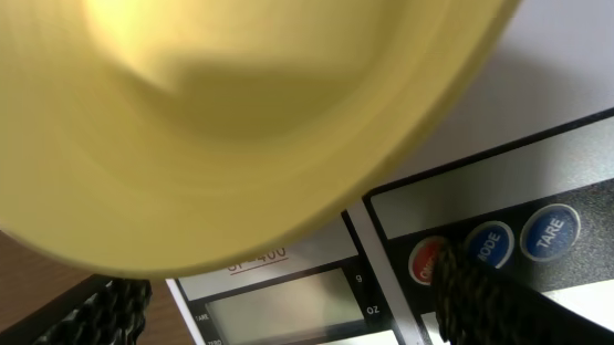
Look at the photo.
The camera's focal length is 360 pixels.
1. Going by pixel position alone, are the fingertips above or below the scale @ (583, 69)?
Below
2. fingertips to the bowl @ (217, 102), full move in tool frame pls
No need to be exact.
Left: 2 cm, up: 4 cm, forward: 2 cm
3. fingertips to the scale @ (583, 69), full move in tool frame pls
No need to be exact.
Right: 7 cm, up: 5 cm, forward: 1 cm
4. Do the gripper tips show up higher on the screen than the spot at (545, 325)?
Yes
